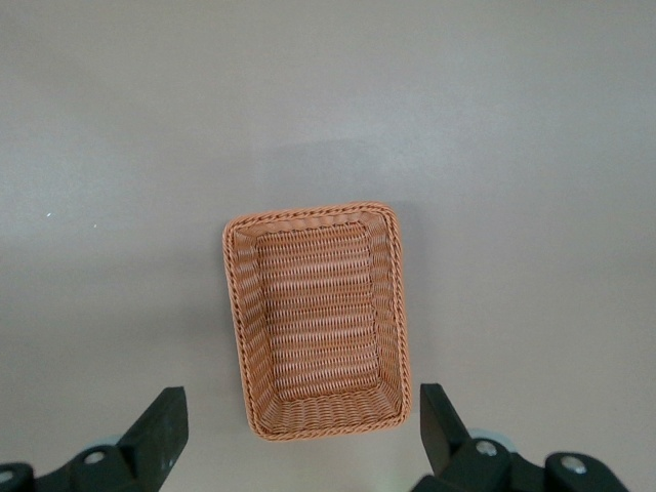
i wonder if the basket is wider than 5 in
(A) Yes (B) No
(A) Yes
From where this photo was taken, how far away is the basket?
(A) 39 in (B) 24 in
(B) 24 in
